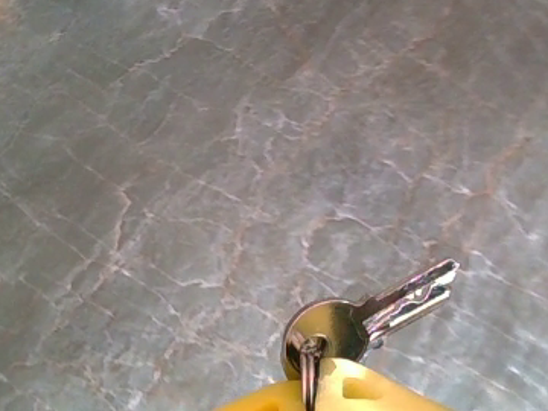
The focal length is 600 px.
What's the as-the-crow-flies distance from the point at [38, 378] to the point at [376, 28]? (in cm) Around 16.1 cm
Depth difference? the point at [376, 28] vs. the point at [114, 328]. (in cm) Around 4.2 cm
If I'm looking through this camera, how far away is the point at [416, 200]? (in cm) Around 20.9 cm
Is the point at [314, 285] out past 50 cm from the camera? Nope
